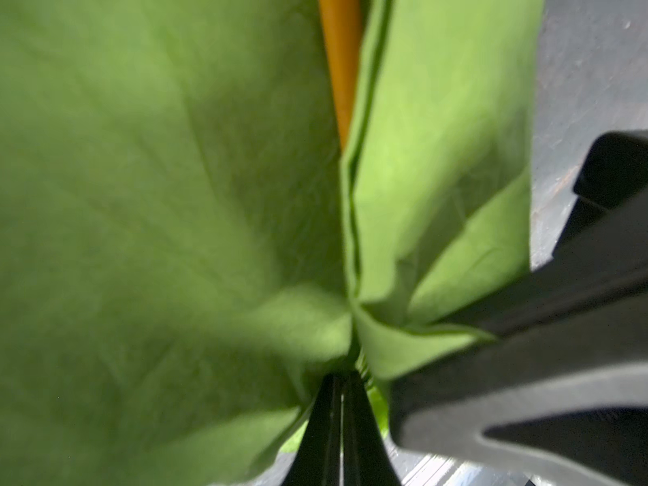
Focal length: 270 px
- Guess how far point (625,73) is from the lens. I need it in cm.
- ~13.8 cm
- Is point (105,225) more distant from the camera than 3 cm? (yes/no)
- Yes
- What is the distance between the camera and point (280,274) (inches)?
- ~2.6 in
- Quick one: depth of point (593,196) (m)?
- ~0.080 m
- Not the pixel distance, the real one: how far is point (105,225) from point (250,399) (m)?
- ~0.052 m
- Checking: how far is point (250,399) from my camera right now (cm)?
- ~7.3 cm
